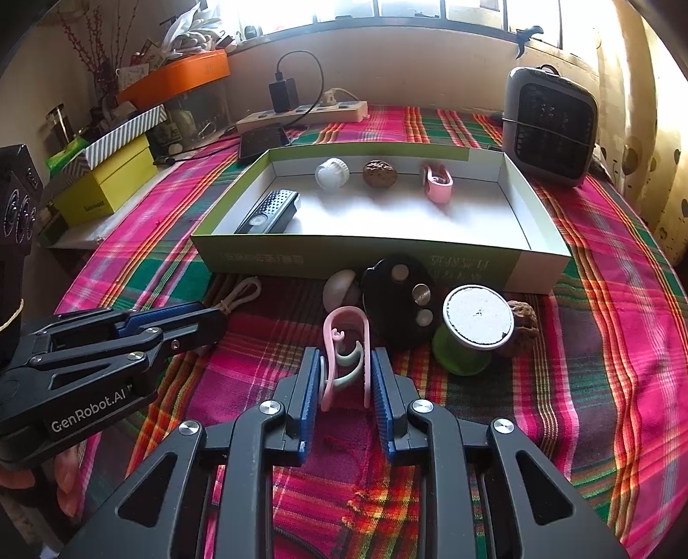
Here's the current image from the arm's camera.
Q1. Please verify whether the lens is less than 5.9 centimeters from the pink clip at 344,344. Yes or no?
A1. No.

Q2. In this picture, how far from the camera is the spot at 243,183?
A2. Approximately 21.7 centimeters.

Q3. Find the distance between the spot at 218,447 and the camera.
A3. Approximately 6.1 centimeters.

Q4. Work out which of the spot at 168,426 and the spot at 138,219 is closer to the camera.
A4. The spot at 168,426.

